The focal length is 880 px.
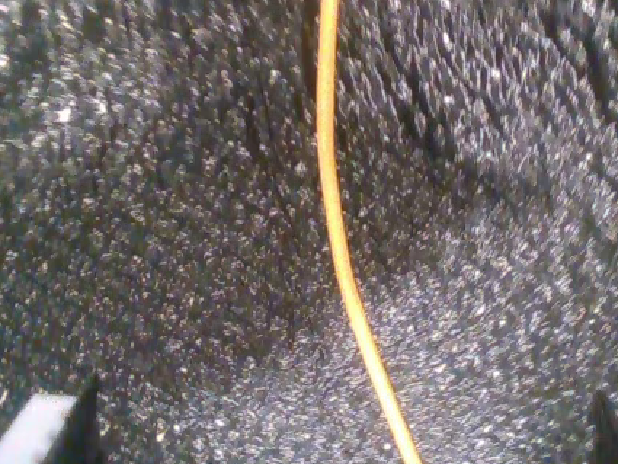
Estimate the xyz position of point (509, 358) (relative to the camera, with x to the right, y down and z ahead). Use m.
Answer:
(0.073, 0.046, 0.322)

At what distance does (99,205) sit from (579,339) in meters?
0.18

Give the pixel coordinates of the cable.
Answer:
(338, 216)

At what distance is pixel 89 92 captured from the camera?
30.6 centimetres

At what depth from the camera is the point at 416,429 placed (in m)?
0.32

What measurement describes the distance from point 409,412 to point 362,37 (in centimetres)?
13.6

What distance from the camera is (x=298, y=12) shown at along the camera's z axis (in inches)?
11.95

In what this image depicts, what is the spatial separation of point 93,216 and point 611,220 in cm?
18.3

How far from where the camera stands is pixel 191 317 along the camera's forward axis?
1.040 feet

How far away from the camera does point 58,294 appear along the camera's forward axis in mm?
315

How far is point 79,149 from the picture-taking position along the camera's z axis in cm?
30.9

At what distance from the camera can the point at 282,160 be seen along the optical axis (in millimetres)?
311

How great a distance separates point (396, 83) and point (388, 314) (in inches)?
3.26

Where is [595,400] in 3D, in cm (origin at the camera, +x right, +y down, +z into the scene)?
(10.5, 6.2, 32.4)

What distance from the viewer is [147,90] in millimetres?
307
